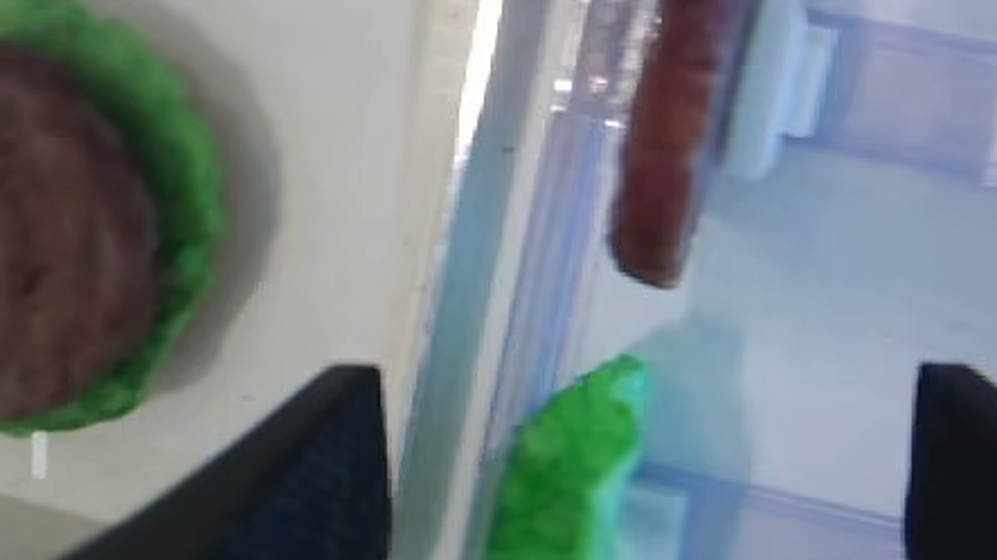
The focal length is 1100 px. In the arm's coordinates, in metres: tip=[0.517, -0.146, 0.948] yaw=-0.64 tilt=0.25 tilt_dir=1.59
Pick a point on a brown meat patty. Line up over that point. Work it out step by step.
Brown meat patty: at (41, 250)
Spot straight below the gripper: (739, 193)
Error right in the image ~ -0.154 m
Error up in the image ~ -0.010 m
Image right, in the arm's axes = (cos(yaw), sin(yaw)) = (cos(-0.64), sin(-0.64)) = (0.802, -0.597)
Image up, in the arm's axes = (-sin(yaw), cos(yaw)) = (0.597, 0.802)
Move = error right * image right + error up * image up = -0.154 * (0.802, -0.597) + (-0.010) * (0.597, 0.802) = (-0.129, 0.084) m
New position = tip + move = (0.517, -0.146) + (-0.129, 0.084) = (0.388, -0.062) m
Length of the move = sqrt((-0.129)**2 + 0.084**2) = 0.154 m
Lined up already (within 0.02 m)? 0.154 >= 0.02, so no
